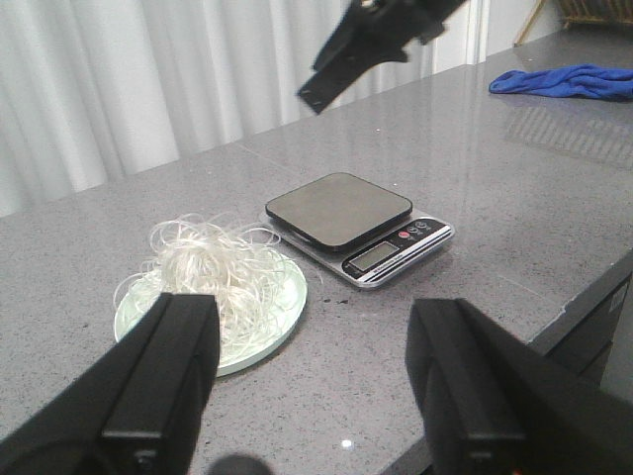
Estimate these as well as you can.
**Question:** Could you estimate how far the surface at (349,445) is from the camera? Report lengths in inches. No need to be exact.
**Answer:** approximately 14 inches

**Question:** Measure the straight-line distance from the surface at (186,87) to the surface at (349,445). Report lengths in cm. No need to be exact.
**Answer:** approximately 68 centimeters

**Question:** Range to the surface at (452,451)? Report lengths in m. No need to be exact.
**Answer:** approximately 0.08 meters

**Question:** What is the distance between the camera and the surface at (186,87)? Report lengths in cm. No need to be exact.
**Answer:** approximately 85 centimeters

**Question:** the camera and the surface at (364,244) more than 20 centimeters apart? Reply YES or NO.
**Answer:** YES

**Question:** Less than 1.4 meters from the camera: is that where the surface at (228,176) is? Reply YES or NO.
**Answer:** YES

